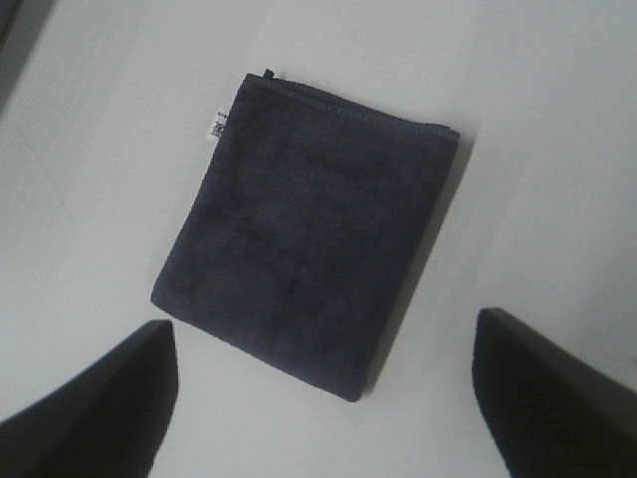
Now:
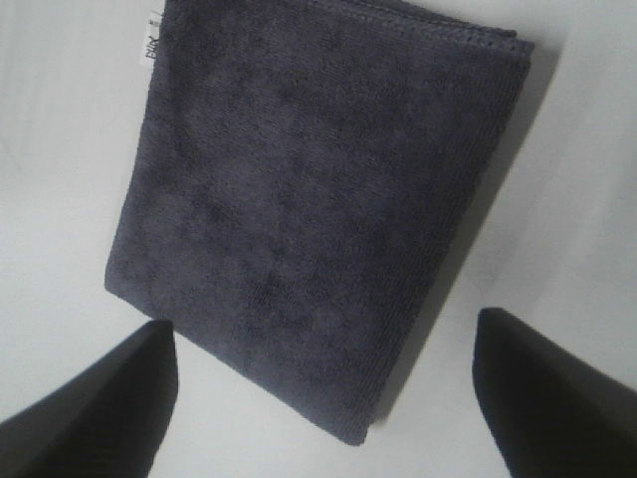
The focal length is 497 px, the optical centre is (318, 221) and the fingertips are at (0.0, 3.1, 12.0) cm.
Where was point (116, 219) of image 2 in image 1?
[171, 243]
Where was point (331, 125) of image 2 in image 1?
[342, 176]
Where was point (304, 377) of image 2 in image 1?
[317, 349]
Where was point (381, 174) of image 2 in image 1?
[374, 204]
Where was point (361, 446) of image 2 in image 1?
[357, 403]
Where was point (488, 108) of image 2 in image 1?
[437, 164]
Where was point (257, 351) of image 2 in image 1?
[280, 335]
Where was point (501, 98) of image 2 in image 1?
[444, 159]
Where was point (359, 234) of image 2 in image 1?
[360, 242]
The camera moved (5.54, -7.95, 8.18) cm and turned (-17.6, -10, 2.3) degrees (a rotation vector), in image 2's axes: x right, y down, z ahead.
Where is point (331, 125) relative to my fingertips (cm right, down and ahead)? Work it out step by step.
Same point in image 1: (342, 176)
Lens distortion: small
Corrected for the turn = (342, 176) rotated by (17.6, 10, -2.3) degrees = (432, 6)
Parallax in y = 6 - 125 = -119 px
Pixels from centre = 6 - 221 = -215 px
Depth = (focal length * move down - pixels from centre * move ahead) / parallax = (497 * (-7.95) - (-215) * 8.18) / (-119) = (-3951.15 - (-1758.7)) / (-119) = -2192.45 / (-119) = 18.4 cm
Right of the camera = (x - centre x) * depth / focal length = (331 - 318) * 18.4 / 497 = 0.5 cm
Down from the camera = (y - centre y) * depth / focal length = (125 - 221) * 18.4 / 497 = -3.6 cm
Offset = (right, down, depth) - fingertips = (0.5, -3.6, 18.4) - (0.0, 3.1, 12.0) = (0.5, -6.7, 6.4) cm
If I closed now, would that point be between the fingertips? no
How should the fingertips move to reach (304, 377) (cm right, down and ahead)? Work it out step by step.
Same point in image 1: (317, 349)
Lens distortion: small
Corrected for the turn = (317, 349) rotated by (17.6, 10, -2.3) degrees = (406, 192)
Parallax in y = 192 - 377 = -185 px
Pixels from centre = 192 - 221 = -29 px
Depth = (focal length * move down - pixels from centre * move ahead) / parallax = (497 * (-7.95) - (-29) * 8.18) / (-185) = (-3951.15 - (-237.22)) / (-185) = -3713.93 / (-185) = 20.1 cm
Right of the camera = (x - centre x) * depth / focal length = (304 - 318) * 20.1 / 497 = -0.6 cm
Down from the camera = (y - centre y) * depth / focal length = (377 - 221) * 20.1 / 497 = 6.3 cm
Offset = (right, down, depth) - fingertips = (-0.6, 6.3, 20.1) - (0.0, 3.1, 12.0) = (-0.6, 3.2, 8.1) cm
If I closed now, would that point be between the fingertips? no
